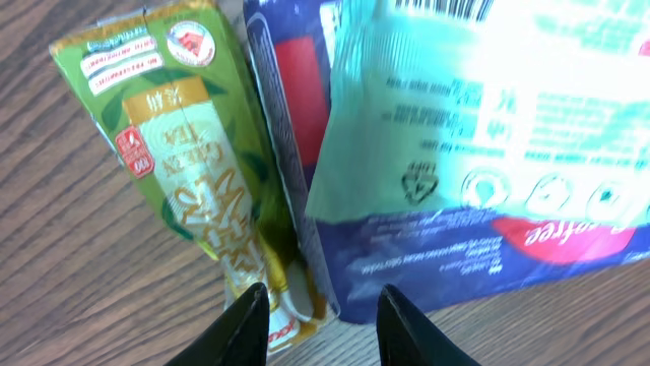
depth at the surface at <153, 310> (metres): 0.168
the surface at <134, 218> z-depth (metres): 0.158
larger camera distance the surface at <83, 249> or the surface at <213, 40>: surface at <83, 249>
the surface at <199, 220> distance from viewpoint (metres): 0.114
